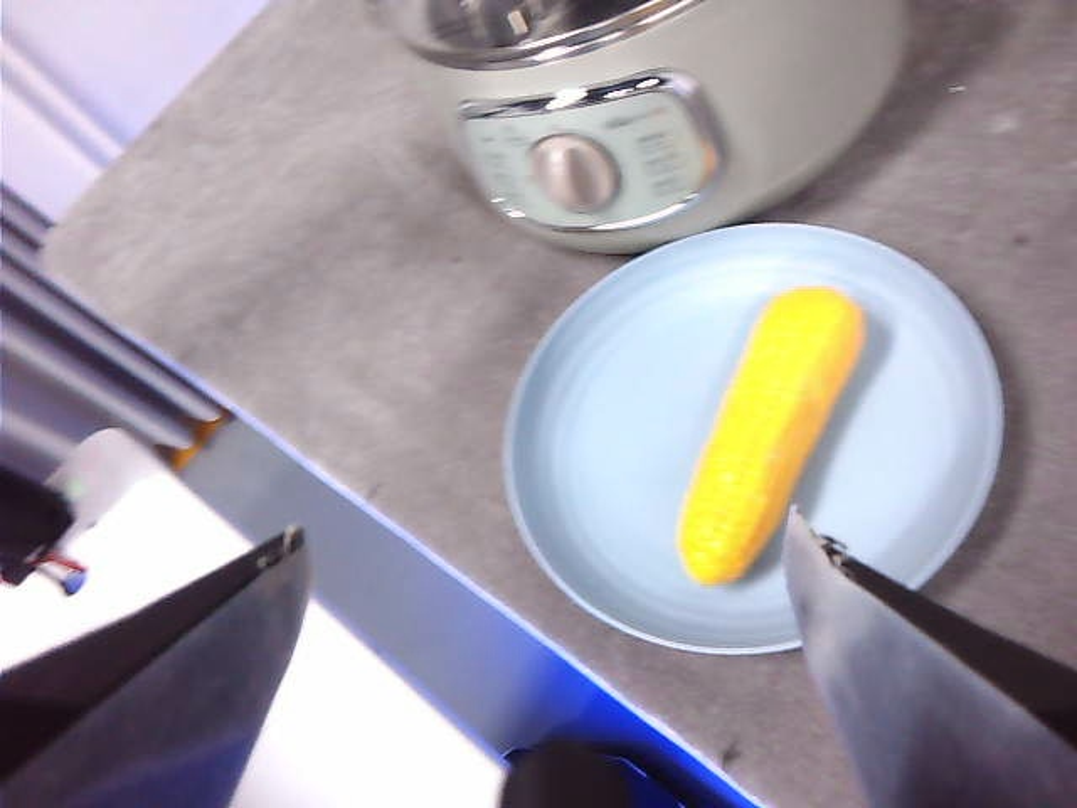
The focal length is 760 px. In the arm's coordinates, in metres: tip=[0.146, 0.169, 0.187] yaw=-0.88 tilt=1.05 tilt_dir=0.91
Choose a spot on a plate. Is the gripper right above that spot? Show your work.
Plate: pixel (618, 391)
Going straight down, the gripper lands at: (728, 760)
Gap right in the picture ≈ -0.028 m
Gap up in the picture ≈ 0.162 m
Picture right, in the arm's axes = (cos(yaw), sin(yaw)) = (cos(-0.88), sin(-0.88)) = (0.637, -0.771)
Picture up, in the arm's axes = (-sin(yaw), cos(yaw)) = (0.771, 0.637)
Move = gap right · picture right + gap up · picture up = -0.028 · (0.637, -0.771) + 0.162 · (0.771, 0.637) = (0.107, 0.125) m
Target = tip + move = (0.146, 0.169) + (0.107, 0.125) = (0.253, 0.294) m
Length of the move = √(0.107² + 0.125²) = 0.165 m
Lined up (within 0.02 m)? 0.165 ≥ 0.02, so no
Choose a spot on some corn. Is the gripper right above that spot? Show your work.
Corn: pixel (805, 344)
Going straight down, the gripper lands at: (728, 760)
Gap right in the picture ≈ 0.057 m
Gap up in the picture ≈ 0.137 m
Picture right, in the arm's axes = (cos(yaw), sin(yaw)) = (cos(-0.88), sin(-0.88)) = (0.637, -0.771)
Picture up, in the arm's axes = (-sin(yaw), cos(yaw)) = (0.771, 0.637)
Move = gap right · picture right + gap up · picture up = 0.057 · (0.637, -0.771) + 0.137 · (0.771, 0.637) = (0.142, 0.043) m
Target = tip + move = (0.146, 0.169) + (0.142, 0.043) = (0.288, 0.212) m
Length of the move = √(0.142² + 0.043²) = 0.148 m
Lined up (within 0.02 m)? 0.148 ≥ 0.02, so no
